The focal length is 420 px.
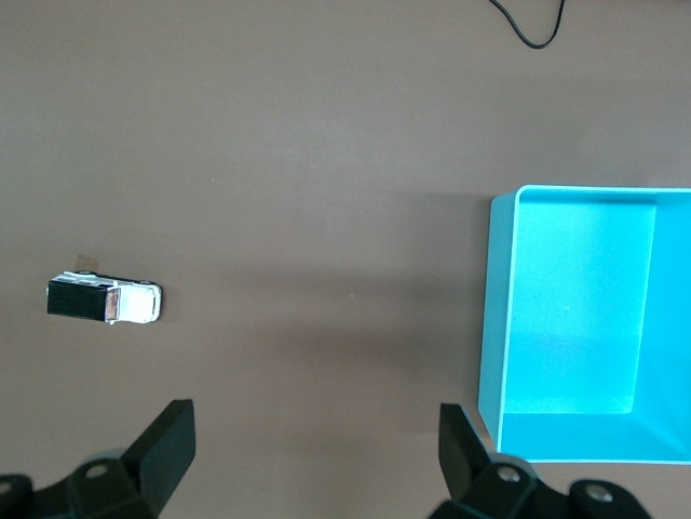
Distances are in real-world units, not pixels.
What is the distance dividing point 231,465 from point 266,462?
49mm

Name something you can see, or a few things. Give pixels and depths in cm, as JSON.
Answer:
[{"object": "bin", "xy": [488, 314], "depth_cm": 54.0}]

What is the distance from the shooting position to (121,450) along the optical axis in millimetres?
584

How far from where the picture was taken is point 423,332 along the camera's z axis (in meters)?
0.567

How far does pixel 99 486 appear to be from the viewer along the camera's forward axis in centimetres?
10.0

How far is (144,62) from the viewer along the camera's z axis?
52.0 centimetres

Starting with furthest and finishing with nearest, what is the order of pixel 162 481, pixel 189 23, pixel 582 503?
pixel 189 23, pixel 162 481, pixel 582 503

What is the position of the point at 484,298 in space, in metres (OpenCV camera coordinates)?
(0.183, 0.051, 0.562)

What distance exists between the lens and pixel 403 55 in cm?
52.3

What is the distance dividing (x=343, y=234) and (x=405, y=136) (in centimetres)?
14.8

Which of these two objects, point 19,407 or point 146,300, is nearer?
point 146,300

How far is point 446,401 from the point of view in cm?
58.0

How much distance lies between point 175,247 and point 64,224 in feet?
0.489

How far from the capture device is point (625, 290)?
0.559 meters

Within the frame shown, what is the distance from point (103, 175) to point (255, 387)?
34.4 cm

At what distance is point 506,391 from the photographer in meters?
0.574

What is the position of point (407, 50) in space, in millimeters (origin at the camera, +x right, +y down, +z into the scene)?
(75, -265, 522)

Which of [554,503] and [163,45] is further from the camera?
[163,45]
